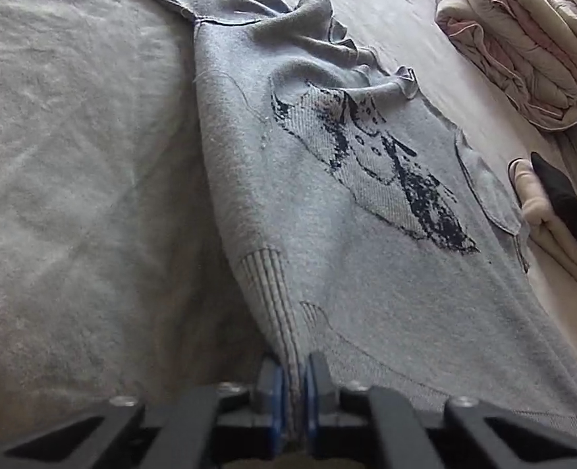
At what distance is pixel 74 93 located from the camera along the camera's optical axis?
253 millimetres

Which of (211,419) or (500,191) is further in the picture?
(500,191)

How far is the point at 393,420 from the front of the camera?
8.7cm

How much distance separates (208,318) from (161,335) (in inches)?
1.13

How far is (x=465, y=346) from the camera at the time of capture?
0.357 meters

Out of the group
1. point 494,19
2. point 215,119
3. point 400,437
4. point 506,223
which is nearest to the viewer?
point 400,437

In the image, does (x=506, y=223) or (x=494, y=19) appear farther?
(x=494, y=19)

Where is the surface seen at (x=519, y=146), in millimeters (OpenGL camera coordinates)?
(474, 183, -926)

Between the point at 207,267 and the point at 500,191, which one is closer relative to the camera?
the point at 207,267

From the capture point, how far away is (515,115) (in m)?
1.097

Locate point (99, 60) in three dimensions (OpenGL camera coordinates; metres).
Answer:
(-0.118, 0.109, -0.279)

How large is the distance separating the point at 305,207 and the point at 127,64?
15.1cm

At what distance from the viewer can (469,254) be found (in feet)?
1.481

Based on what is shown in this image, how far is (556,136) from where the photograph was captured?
123.9cm

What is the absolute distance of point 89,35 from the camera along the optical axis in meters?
0.286

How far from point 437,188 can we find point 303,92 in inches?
6.99

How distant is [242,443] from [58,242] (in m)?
0.146

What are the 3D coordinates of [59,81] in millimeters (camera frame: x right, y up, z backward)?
(-131, 88, -251)

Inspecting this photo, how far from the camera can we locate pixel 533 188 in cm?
67.8

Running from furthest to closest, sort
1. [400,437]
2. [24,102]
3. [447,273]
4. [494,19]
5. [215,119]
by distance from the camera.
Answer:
[494,19] → [447,273] → [215,119] → [24,102] → [400,437]

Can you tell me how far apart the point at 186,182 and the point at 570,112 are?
4.022 feet

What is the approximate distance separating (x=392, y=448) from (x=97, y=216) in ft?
0.618

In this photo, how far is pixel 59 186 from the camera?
217 millimetres
